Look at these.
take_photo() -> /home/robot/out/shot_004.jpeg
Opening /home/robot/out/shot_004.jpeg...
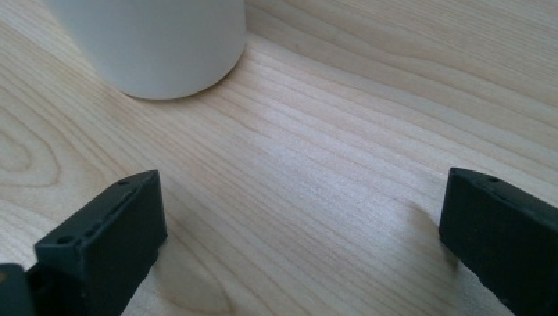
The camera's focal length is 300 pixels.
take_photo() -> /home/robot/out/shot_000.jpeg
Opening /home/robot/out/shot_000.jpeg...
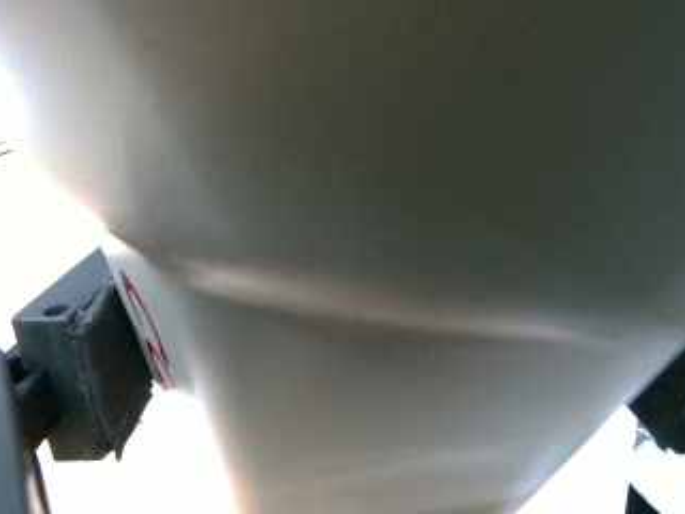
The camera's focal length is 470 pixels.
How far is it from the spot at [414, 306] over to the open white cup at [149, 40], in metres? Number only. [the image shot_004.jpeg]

0.109

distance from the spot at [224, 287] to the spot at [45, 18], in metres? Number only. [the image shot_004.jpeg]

0.156

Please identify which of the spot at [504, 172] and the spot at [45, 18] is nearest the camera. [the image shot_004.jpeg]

spot at [504, 172]

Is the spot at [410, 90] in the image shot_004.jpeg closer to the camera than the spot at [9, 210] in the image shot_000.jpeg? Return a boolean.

True

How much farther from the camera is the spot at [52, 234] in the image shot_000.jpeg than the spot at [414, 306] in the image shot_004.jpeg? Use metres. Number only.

0.108

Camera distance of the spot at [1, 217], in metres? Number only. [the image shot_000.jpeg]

0.204

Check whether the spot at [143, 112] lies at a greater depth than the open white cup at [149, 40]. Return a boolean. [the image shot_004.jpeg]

True

